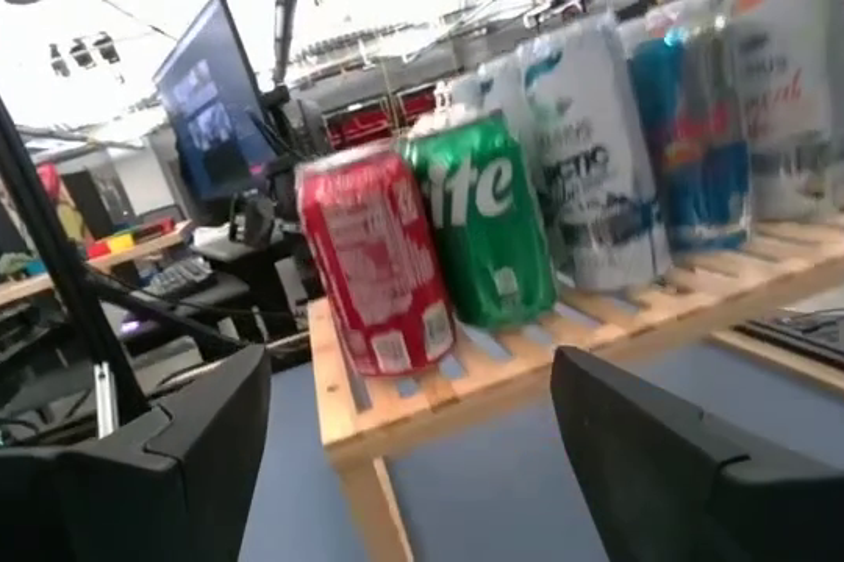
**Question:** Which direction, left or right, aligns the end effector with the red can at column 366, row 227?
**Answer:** left

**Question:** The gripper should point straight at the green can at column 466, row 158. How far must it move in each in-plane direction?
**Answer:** right: 3.8 cm; up: 2.5 cm

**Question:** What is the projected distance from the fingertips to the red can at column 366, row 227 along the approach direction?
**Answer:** 14.9 cm

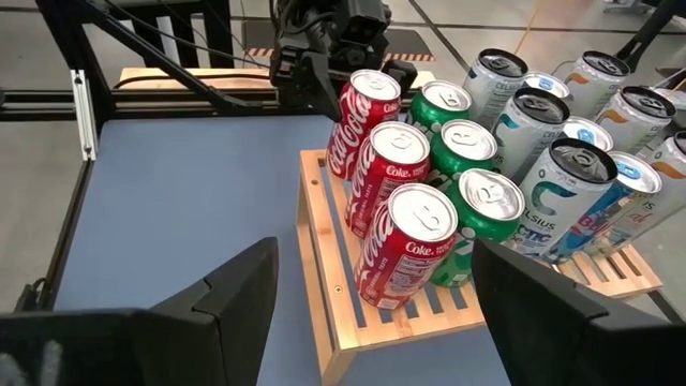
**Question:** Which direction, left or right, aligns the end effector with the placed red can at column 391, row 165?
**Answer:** right

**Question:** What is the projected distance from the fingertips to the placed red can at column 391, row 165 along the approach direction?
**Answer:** 19.2 cm

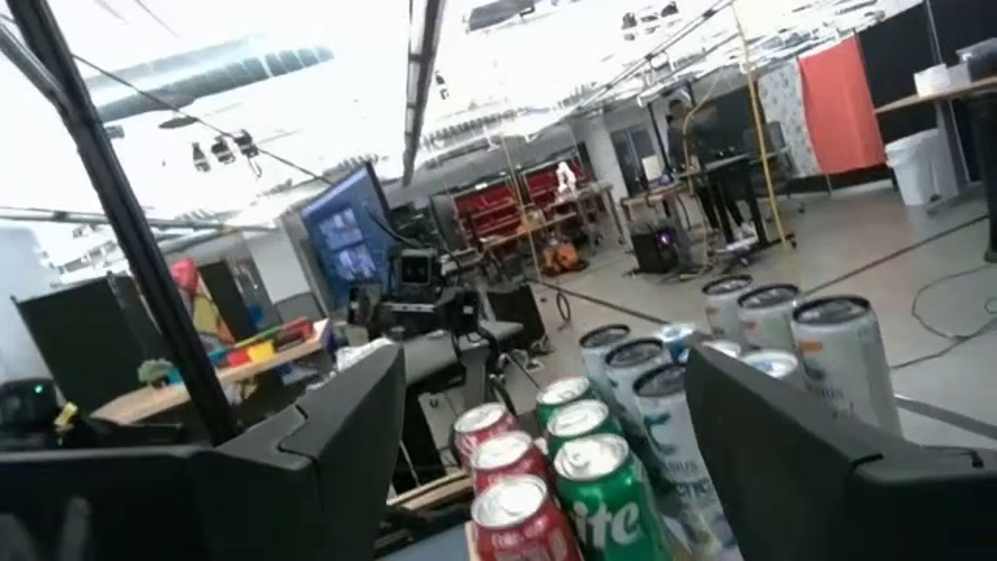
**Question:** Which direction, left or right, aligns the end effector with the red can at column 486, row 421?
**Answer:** left

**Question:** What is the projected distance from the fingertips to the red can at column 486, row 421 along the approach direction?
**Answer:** 31.8 cm

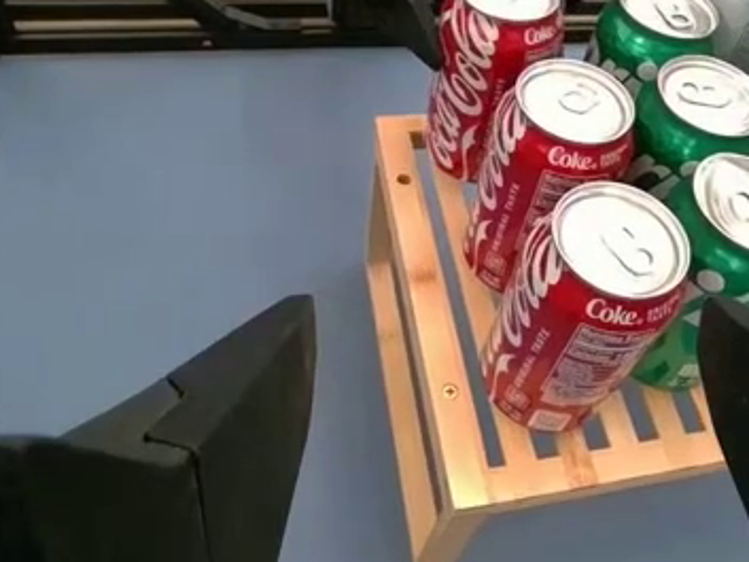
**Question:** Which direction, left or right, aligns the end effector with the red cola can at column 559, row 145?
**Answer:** right

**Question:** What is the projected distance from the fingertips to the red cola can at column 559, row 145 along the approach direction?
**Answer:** 19.2 cm

